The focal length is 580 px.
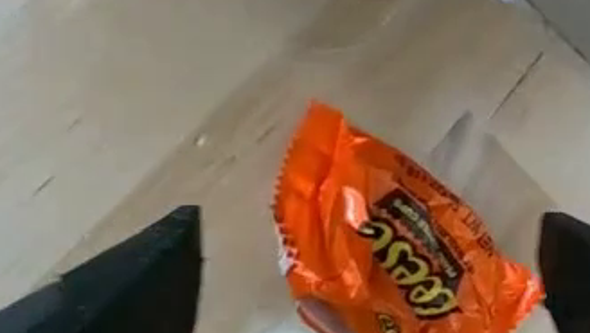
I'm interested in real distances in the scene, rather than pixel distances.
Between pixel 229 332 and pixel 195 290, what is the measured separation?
1.54 inches

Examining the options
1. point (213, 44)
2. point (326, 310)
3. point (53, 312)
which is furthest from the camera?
point (213, 44)

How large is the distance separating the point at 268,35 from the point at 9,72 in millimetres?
59

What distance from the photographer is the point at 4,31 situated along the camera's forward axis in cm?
12.8

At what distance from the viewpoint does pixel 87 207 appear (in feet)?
0.426

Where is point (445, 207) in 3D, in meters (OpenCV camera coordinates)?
(0.035, 0.010, 0.136)

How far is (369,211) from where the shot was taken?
0.125 m

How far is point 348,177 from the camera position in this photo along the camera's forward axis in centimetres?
12.8

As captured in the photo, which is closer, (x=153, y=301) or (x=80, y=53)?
(x=153, y=301)

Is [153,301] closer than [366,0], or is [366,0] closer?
[153,301]

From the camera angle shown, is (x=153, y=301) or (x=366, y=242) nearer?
(x=153, y=301)

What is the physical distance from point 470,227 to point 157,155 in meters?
0.075

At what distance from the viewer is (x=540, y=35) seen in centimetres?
16.3

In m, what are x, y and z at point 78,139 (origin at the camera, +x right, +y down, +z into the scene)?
(-0.048, -0.006, 0.130)

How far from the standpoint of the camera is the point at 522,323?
154 millimetres

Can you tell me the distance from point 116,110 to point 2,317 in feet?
0.236

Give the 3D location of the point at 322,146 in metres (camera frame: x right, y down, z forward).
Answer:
(0.006, -0.005, 0.132)

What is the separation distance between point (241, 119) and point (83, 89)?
3.6cm

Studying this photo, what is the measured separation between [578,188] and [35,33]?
14.6cm

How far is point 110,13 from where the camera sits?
134 millimetres

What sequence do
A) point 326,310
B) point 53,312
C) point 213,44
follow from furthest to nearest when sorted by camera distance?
point 213,44 > point 326,310 > point 53,312

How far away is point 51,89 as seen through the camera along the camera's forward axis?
0.426ft

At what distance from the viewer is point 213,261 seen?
0.445ft
